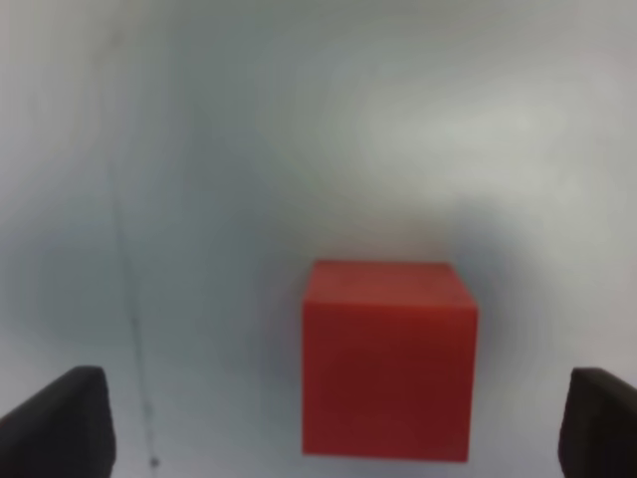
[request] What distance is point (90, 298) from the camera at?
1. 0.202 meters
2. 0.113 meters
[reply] 1.
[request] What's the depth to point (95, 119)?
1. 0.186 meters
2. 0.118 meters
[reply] 1.
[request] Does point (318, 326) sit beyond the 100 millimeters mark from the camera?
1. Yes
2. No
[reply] 1.
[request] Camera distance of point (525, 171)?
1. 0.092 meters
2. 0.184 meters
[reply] 2.
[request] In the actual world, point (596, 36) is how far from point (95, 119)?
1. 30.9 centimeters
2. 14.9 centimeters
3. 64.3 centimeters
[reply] 2.
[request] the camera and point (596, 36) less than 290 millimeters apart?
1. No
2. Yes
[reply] 2.
